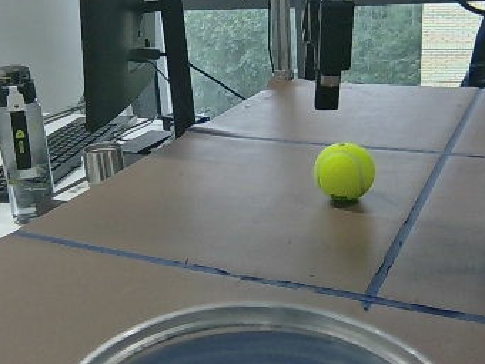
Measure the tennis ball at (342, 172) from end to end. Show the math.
Actual size ~ 6.6 cm
Opposite edges: (314, 172), (374, 172)
Size in pixels = 374 - 314 = 60 px
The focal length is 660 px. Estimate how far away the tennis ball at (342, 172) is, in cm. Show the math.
Distance from the camera = focal length * actual size / size in pixels = 660 * 6.6 / 60 = 72.6 cm
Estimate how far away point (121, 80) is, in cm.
111.9
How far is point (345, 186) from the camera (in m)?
0.731
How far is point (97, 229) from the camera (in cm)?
73.5
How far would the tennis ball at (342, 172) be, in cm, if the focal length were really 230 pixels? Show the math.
Distance from the camera = focal length * actual size / size in pixels = 230 * 6.6 / 60 = 25.3 cm
